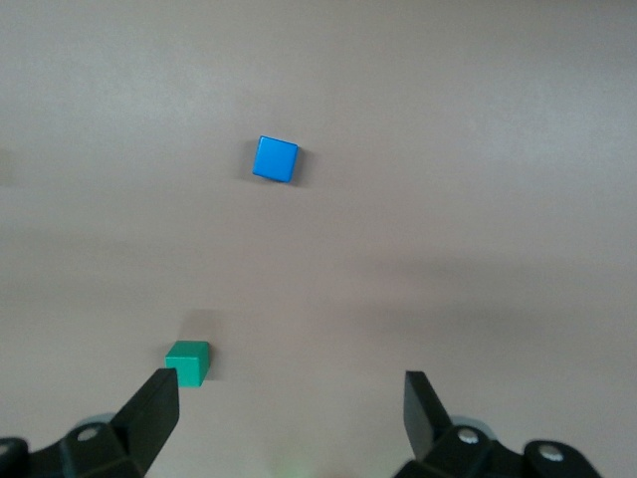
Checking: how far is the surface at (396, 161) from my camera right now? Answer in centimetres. The range from the camera to the surface at (396, 161) is 54.6 cm.
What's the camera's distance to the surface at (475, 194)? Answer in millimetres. In this image, the depth of the surface at (475, 194) is roughly 559 mm.
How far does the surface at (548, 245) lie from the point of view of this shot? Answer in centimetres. The z-distance from the camera to the surface at (548, 245) is 57.9 cm.
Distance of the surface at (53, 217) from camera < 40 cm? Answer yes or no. No
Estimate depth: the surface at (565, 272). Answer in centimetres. The surface at (565, 272) sits 58.8 cm from the camera.
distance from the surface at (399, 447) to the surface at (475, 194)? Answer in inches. The Euclidean distance from the surface at (399, 447) to the surface at (475, 194) measures 17.2 in.
